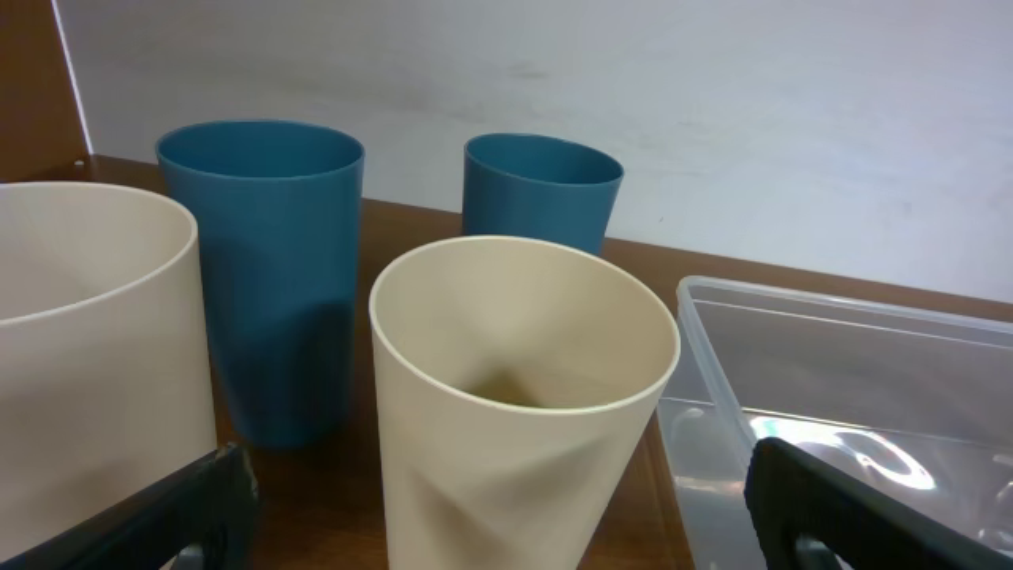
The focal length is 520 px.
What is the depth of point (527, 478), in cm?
13.2
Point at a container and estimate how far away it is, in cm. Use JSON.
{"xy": [874, 380], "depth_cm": 36.3}
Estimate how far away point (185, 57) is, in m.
0.57
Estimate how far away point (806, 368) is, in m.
0.36
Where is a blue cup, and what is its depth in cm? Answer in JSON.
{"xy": [293, 330], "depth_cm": 25.2}
